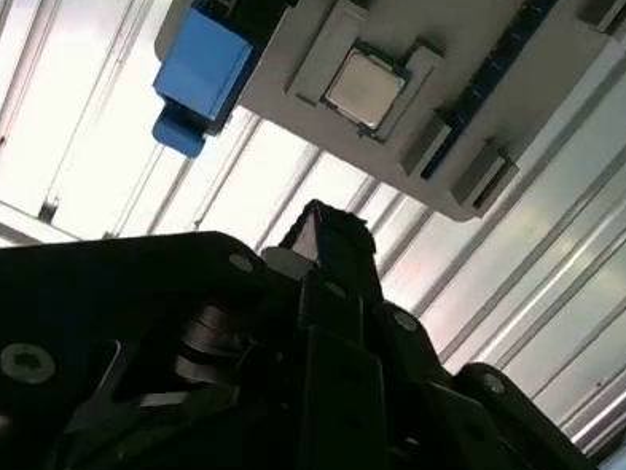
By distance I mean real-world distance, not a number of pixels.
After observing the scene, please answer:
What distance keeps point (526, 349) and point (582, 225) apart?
0.099 meters

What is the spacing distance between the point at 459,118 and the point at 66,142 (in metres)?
0.220

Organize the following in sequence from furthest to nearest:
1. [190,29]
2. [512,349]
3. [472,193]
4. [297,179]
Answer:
[512,349] > [297,179] > [472,193] > [190,29]

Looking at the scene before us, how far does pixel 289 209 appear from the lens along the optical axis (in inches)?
15.27

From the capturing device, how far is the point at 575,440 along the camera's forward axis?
49.4cm

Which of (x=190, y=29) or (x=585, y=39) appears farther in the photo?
(x=585, y=39)

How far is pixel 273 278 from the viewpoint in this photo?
0.397ft

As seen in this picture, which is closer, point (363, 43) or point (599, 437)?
point (363, 43)

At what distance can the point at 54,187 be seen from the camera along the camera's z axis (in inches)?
14.79

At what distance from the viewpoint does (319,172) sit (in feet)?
1.239

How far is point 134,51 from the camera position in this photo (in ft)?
1.115

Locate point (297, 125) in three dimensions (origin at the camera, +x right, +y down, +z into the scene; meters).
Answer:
(-0.009, -0.060, 0.355)

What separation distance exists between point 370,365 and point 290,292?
0.028m

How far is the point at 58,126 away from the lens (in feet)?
1.170

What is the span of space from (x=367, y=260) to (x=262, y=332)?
0.147 ft

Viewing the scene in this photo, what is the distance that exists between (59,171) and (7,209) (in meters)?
0.042

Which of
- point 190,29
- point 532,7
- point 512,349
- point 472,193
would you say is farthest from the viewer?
point 512,349

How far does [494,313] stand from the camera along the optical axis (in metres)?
0.431

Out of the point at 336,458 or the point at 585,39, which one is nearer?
the point at 336,458

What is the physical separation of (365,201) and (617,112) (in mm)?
151

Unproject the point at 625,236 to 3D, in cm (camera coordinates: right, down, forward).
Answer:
(19.9, 0.2, 40.9)

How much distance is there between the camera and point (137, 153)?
36.6 cm

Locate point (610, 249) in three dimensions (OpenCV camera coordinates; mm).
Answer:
(192, 10, 413)
